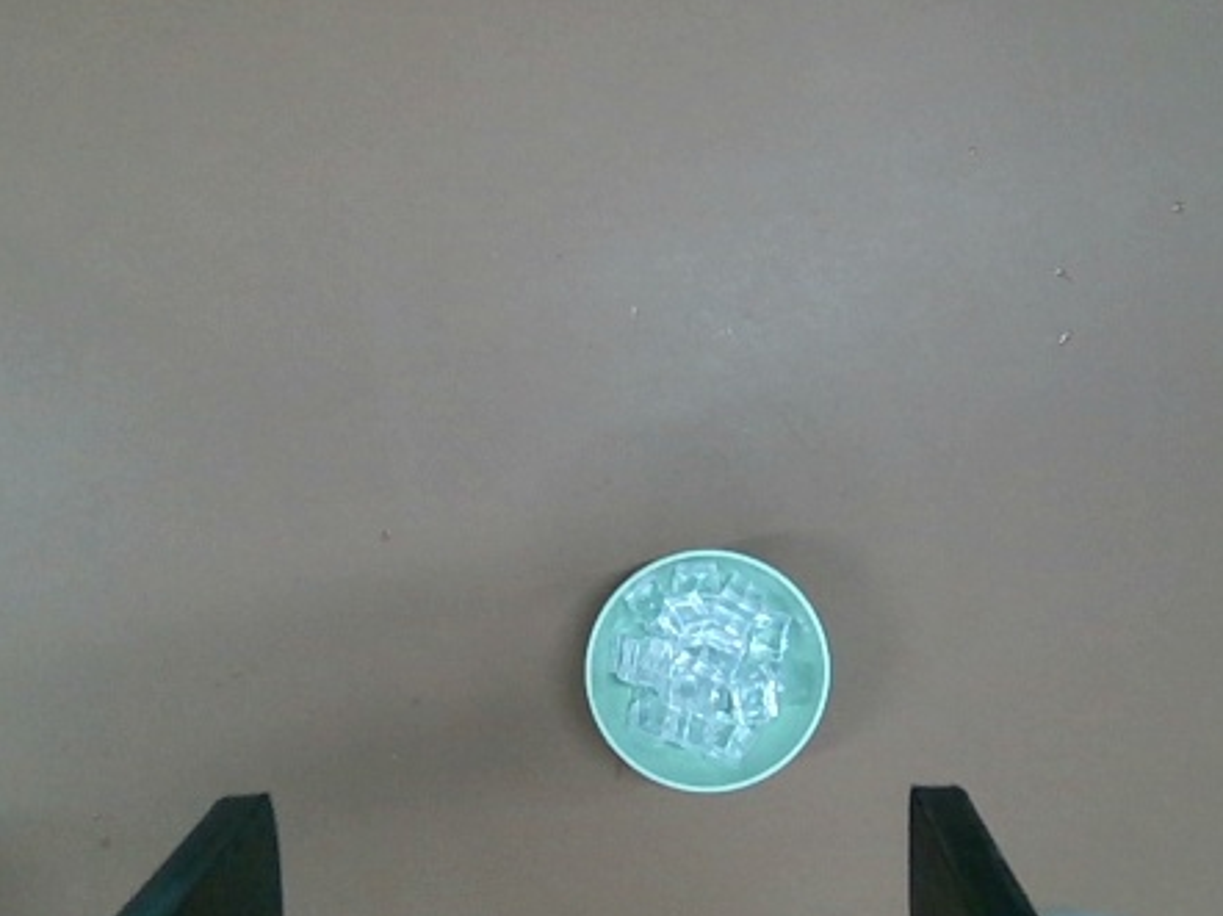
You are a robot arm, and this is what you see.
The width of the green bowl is 13 cm.
